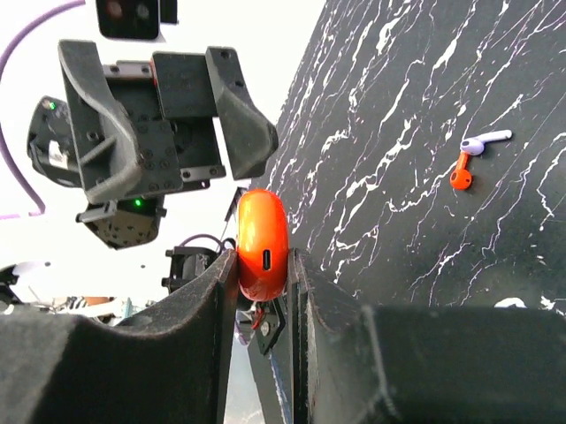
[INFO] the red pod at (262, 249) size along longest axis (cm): 4.6
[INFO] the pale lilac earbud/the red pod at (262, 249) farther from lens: pale lilac earbud
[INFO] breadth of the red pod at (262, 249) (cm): 2.0
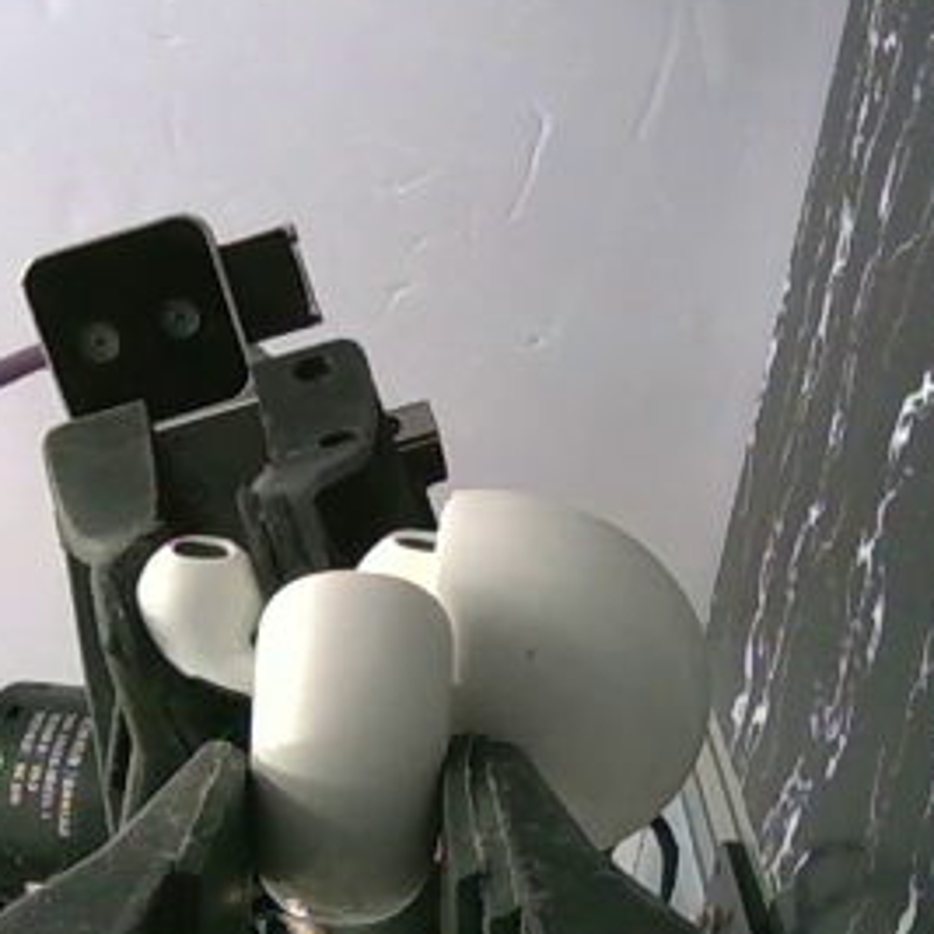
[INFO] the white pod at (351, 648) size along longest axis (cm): 3.4
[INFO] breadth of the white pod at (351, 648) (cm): 1.8
